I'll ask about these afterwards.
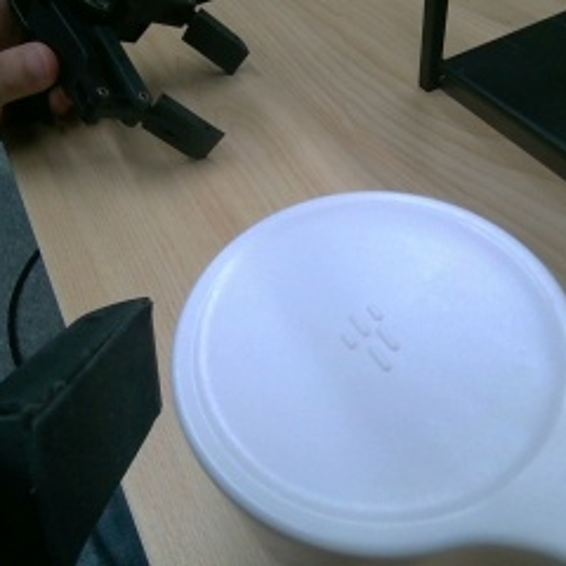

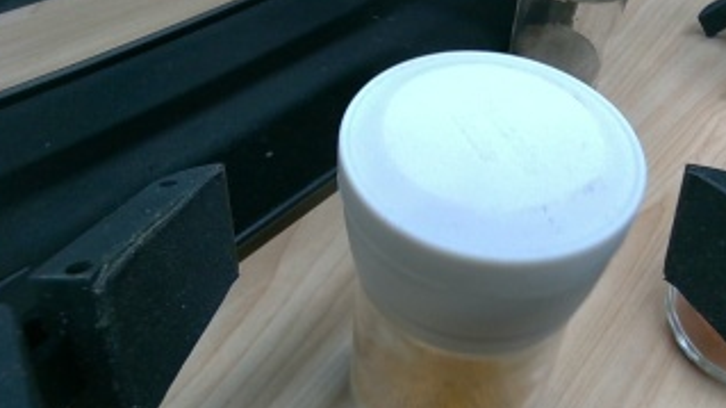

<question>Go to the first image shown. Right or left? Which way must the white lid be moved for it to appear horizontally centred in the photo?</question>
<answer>Left.</answer>
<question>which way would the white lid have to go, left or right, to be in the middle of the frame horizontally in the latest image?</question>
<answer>Left.</answer>
